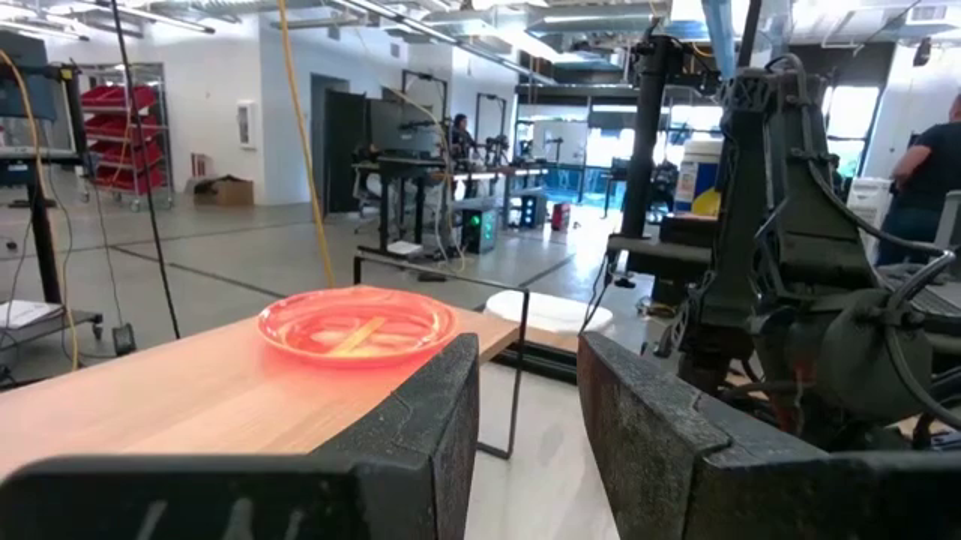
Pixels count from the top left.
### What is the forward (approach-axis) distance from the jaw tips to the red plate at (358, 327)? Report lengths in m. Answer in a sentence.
In the pointing direction, the distance still to close between the jaws and the red plate at (358, 327) is 0.280 m.

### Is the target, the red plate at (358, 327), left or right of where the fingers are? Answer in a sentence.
In this image, the red plate at (358, 327) sits on the gripper's left.

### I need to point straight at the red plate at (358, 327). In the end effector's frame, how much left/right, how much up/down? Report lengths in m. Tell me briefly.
The gripper should go 0.120 m left and 0.131 m down.

